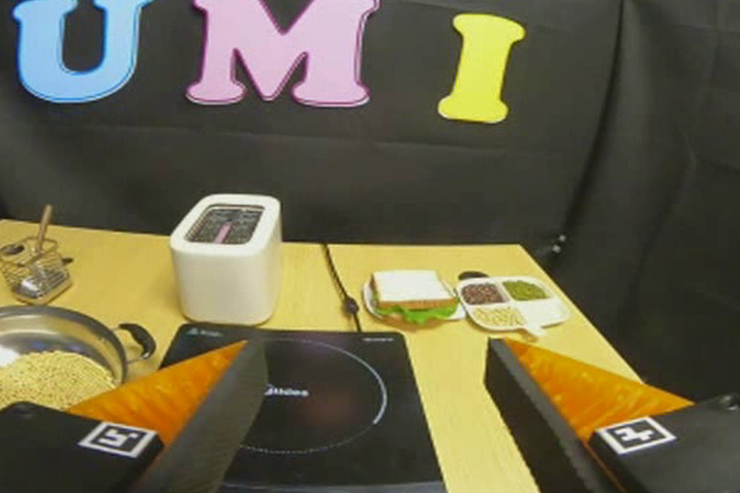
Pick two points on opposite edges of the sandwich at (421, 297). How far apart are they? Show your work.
Physical size ≈ 11.9 cm
Edges: (371, 297), (456, 297)
Size in pixels = 456 − 371 = 85 px
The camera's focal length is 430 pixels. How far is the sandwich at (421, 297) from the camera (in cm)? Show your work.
Depth = focal length × physical size ÷ size in pixels = 430 × 11.9 ÷ 85 = 60.2 cm
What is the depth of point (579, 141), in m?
0.985
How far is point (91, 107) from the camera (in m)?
0.776
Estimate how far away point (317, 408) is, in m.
0.360
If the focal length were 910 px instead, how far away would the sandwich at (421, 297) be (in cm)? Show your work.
Depth = focal length × physical size ÷ size in pixels = 910 × 11.9 ÷ 85 = 127.4 cm
